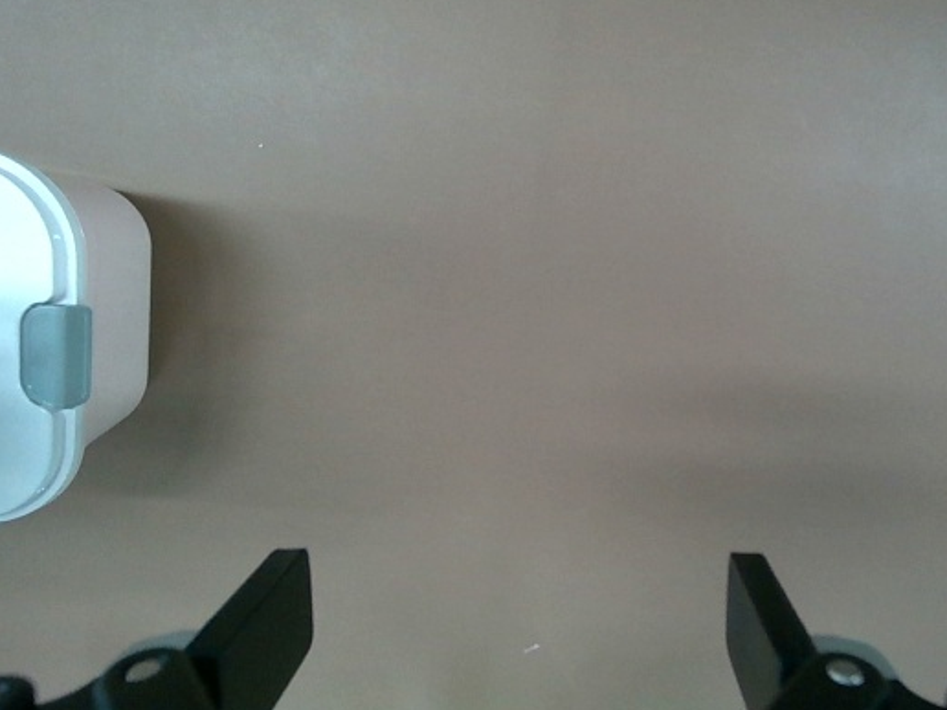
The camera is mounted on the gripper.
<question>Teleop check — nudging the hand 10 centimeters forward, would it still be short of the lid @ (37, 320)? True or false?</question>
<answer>true</answer>
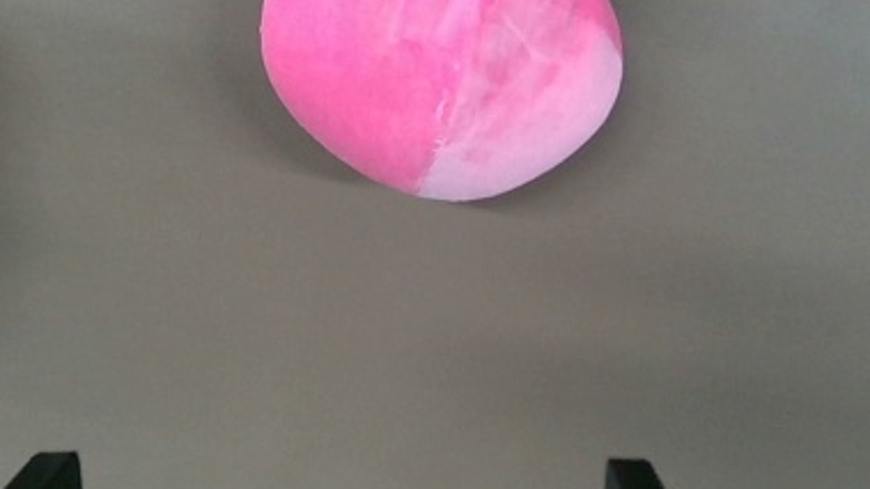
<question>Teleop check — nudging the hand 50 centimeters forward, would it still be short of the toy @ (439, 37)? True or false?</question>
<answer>false</answer>
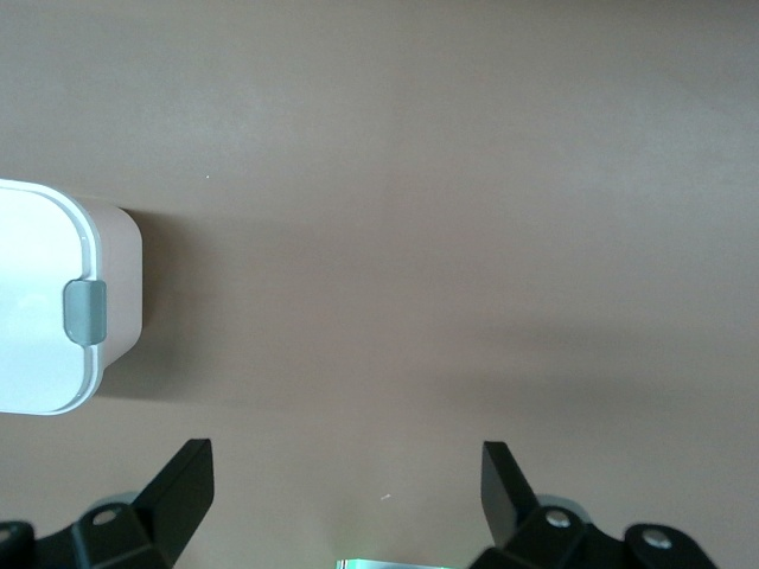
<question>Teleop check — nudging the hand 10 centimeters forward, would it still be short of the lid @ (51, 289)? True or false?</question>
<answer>true</answer>
